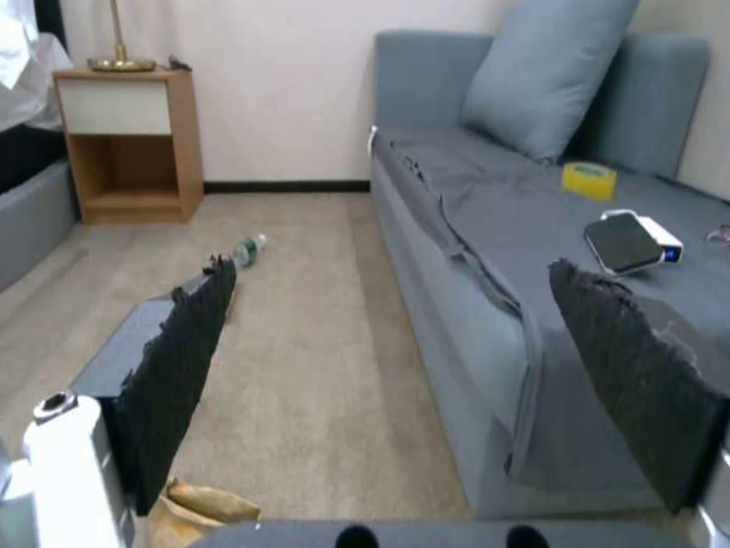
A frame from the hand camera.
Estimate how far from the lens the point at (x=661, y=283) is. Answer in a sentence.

The point at (x=661, y=283) sits about 23.3 inches away.

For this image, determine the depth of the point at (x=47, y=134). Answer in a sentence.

I'd say 54.2 inches.

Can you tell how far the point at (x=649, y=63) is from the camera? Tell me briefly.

Maybe 41.3 inches.

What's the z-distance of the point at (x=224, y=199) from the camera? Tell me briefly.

About 71.0 inches.

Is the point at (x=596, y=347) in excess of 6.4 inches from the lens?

nope

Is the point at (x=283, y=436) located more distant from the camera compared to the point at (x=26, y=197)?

nope

